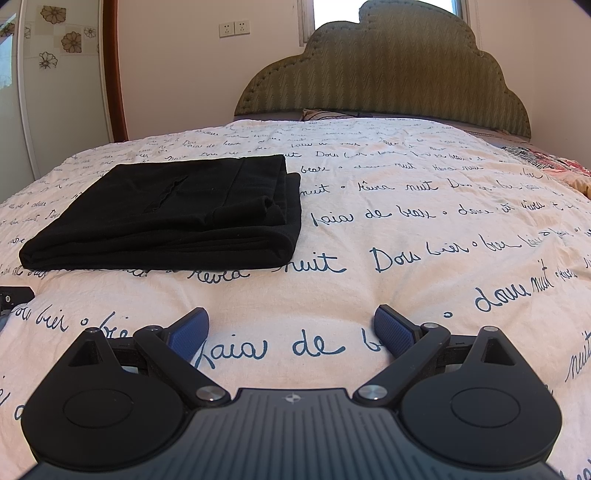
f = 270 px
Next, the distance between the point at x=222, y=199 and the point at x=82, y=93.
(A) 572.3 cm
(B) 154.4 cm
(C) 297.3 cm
B
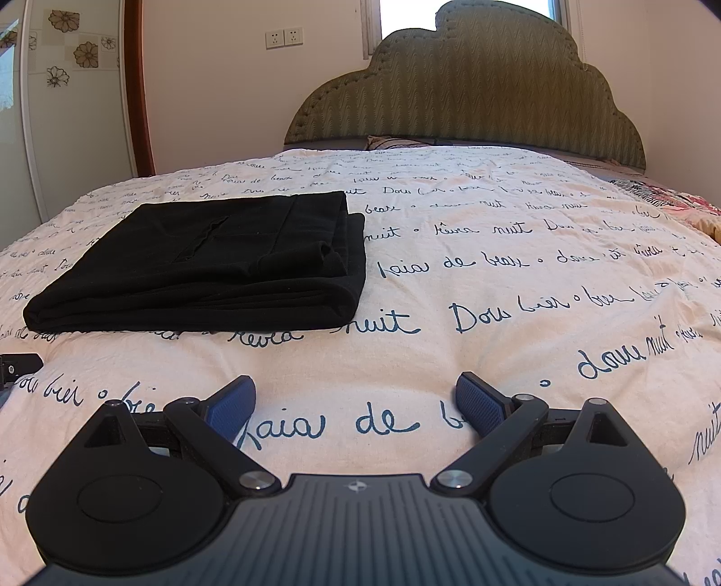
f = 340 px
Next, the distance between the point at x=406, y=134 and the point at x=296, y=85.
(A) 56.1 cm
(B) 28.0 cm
A
